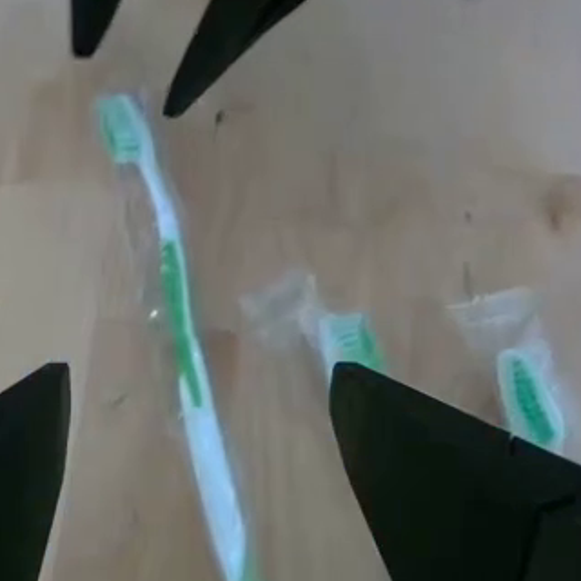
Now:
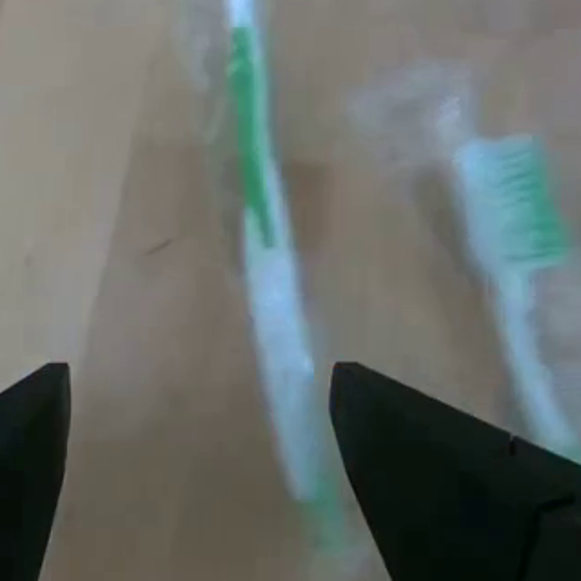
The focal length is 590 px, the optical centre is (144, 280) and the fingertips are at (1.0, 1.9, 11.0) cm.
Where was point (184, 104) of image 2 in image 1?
[129, 298]
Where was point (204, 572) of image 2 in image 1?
out of view
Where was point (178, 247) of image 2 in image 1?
[131, 401]
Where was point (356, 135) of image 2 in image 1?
[251, 319]
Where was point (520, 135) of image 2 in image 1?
[357, 312]
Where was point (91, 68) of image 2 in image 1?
[60, 271]
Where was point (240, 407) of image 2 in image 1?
[185, 528]
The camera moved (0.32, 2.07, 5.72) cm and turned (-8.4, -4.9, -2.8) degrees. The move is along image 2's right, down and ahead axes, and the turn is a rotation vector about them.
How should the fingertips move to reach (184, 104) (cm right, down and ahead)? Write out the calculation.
Same point in image 1: (129, 298)
Lens distortion: small
Without the rotation = (129, 298) rotated by (8.4, 4.9, 2.8) degrees = (181, 212)
Shift in y = 212 - 104 = 108 px
Pixels from centre = 212 - 280 = -68 px
Depth = (focal length · move down - pixels from centre · move ahead) / shift = (590 · 2.07 - (-68) · 5.72) / 108 = (1221.3 - (-388.96)) / 108 = 1610.26 / 108 = 14.9 cm
Right of the camera = (x - centre x) · depth / focal length = (184 - 144) · 14.9 / 590 = 1.0 cm
Down from the camera = (y - centre y) · depth / focal length = (104 - 280) · 14.9 / 590 = -4.4 cm
From the fingertips = (right, down, depth) - fingertips = (1.0, -4.4, 14.9) - (1.0, 1.9, 11.0) = (0.0, -6.3, 3.9) cm
Would closing now pinch that exact spot? no
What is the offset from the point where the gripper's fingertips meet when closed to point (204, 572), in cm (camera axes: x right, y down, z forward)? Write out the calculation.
Same point in image 1: out of view, so can't triangulate
Estimated depth ≈ 11.7 cm
Right of the camera = (x - centre x) · depth / focal length = (204 - 144) · 11.7 / 590 = 1.2 cm
Down from the camera = (y - centre y) · depth / focal length = (572 - 280) · 11.7 / 590 = 5.8 cm
From the fingertips = (right, down, depth) - fingertips = (1.2, 5.8, 11.7) - (1.0, 1.9, 11.0) = (0.2, 3.9, 0.7) cm
Would closing now pinch that exact spot? no
